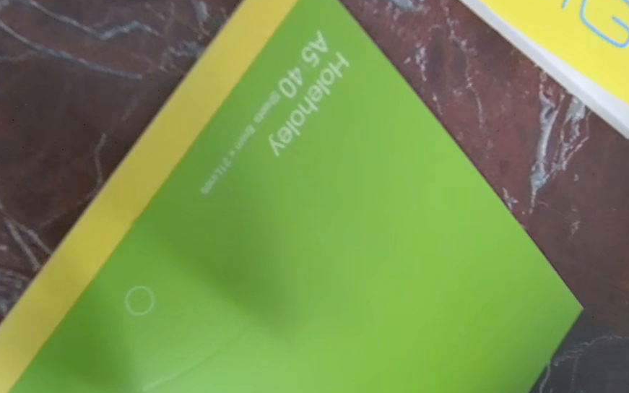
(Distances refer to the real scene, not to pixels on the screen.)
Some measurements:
The distance of the spot at (548, 161) from the spot at (36, 81) is about 0.15 m.
The z-distance from the camera to the spot at (313, 325) is 0.14 m.
In camera coordinates, the spot at (548, 161) has a depth of 0.17 m.
The distance from the camera to the spot at (36, 81) is 0.10 m.
